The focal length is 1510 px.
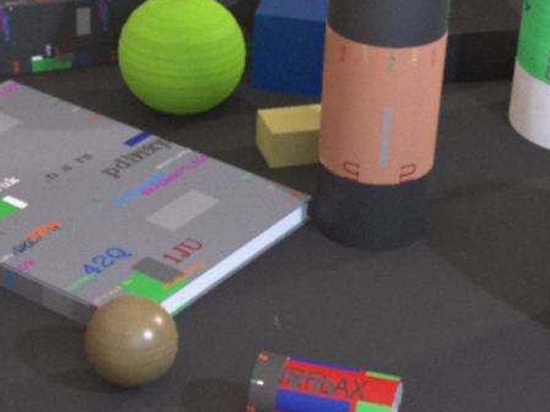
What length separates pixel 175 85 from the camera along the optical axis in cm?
86.7

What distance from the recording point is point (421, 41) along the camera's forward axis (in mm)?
725

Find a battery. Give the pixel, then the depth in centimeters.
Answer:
(324, 402), 62.6 centimeters

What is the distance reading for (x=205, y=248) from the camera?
2.463 ft

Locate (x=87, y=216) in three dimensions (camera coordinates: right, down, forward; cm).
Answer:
(-9.6, 0.6, 77.2)

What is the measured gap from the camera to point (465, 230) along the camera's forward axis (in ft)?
2.633

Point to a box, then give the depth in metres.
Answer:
(97, 11), 0.940 metres

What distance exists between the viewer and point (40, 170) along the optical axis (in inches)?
31.95

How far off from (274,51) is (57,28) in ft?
0.442

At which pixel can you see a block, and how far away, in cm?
(288, 135), 84.5 cm

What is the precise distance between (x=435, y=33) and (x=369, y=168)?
0.076 metres

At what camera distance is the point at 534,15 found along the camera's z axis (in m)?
0.865

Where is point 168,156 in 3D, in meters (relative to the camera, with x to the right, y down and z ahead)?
(-0.058, -0.027, 0.831)

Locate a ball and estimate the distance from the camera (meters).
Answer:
(132,340), 0.648 meters

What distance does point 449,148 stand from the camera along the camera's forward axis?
882 millimetres

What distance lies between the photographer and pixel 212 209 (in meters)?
0.784
